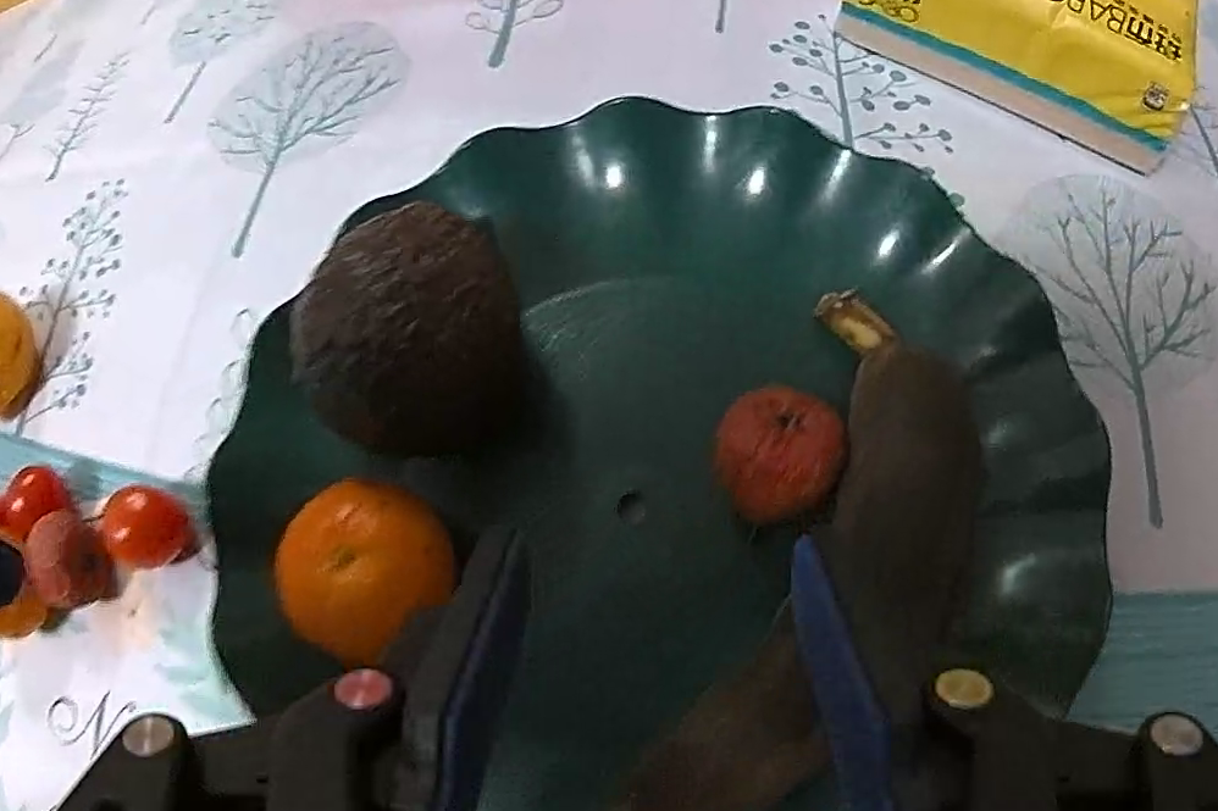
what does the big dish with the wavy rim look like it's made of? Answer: it looks like shiny plastic.
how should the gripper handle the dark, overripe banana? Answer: grip it gently so it doesn't squish
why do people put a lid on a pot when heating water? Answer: it keeps the heat in so the water boils faster.
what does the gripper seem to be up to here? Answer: picking up or sorting fruit
How much jaw opening does the small red fruit at (780, 455) require in inches? Answer: 1.2 in
Find the distance between the small red fruit at (780, 455) and the camera. (Unit: inches) Answer: 6.5 in
